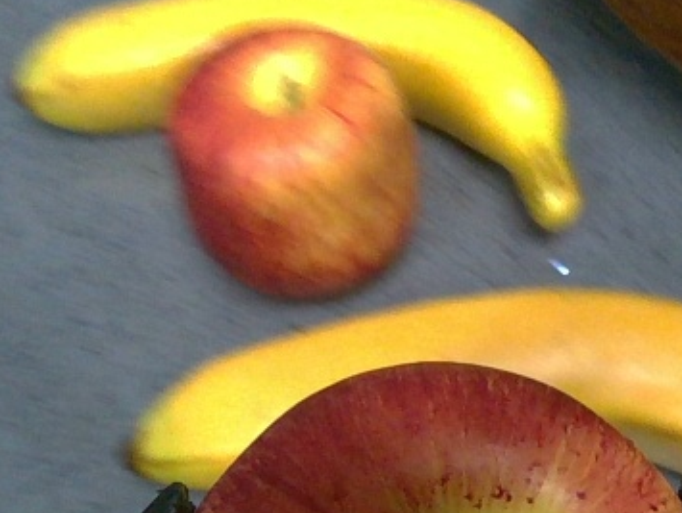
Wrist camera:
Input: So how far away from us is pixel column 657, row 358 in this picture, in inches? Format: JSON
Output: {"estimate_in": 7.0}
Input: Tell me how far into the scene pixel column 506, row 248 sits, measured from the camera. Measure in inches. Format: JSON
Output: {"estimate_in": 9.6}
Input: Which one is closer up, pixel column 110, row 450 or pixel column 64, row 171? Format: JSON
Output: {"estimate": "pixel column 110, row 450"}
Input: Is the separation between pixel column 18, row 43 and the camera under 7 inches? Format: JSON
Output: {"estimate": false}
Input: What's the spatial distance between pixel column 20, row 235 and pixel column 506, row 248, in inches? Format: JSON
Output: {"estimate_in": 6.4}
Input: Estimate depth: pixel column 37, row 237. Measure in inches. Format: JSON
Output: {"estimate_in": 10.3}
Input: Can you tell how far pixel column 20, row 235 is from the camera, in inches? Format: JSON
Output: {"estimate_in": 10.3}
